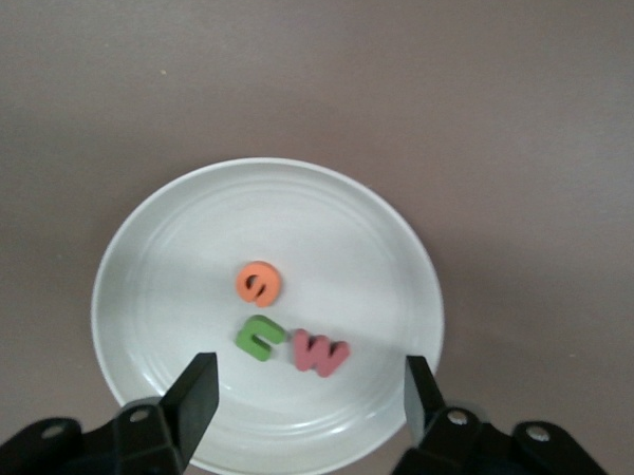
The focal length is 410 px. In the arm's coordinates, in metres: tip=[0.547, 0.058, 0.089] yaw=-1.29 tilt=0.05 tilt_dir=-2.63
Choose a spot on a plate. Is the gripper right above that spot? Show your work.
Plate: at (360, 285)
Going straight down, the gripper lands at: (320, 297)
Error right in the image ≈ 0.024 m
Error up in the image ≈ 0.008 m
Image right, in the arm's axes = (cos(yaw), sin(yaw)) = (cos(-1.29), sin(-1.29)) = (0.277, -0.961)
Image up, in the arm's axes = (-sin(yaw), cos(yaw)) = (0.961, 0.277)
Move = error right × image right + error up × image up = 0.024 × (0.277, -0.961) + 0.008 × (0.961, 0.277) = (0.014, -0.021) m
Goal = tip + move = (0.547, 0.058) + (0.014, -0.021) = (0.561, 0.037) m
Distance to move = √(0.014² + (-0.021)²) = 0.025 m
Lined up (within 0.02 m)? 0.025 ≥ 0.02, so no
